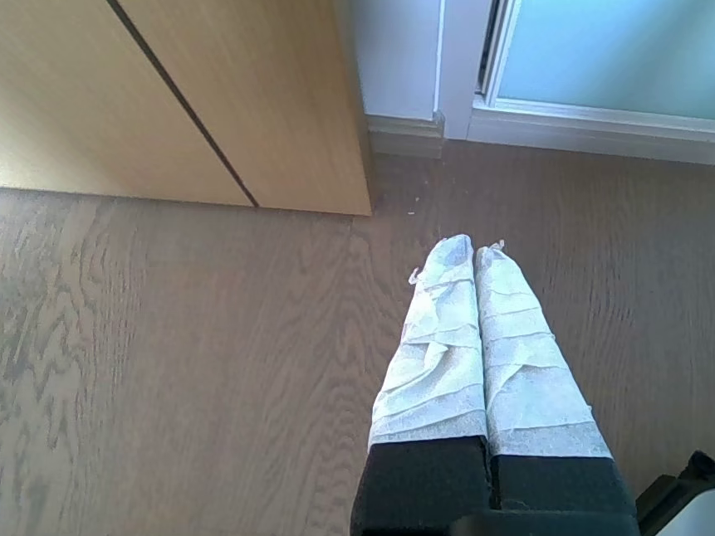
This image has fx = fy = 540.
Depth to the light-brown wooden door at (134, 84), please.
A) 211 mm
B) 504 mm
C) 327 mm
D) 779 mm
B) 504 mm
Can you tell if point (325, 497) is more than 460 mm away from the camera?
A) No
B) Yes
B) Yes
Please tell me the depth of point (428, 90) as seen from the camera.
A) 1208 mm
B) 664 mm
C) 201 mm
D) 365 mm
B) 664 mm
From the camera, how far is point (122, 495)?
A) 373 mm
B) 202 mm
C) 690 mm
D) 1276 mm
C) 690 mm
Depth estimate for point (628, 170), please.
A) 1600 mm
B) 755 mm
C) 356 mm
B) 755 mm
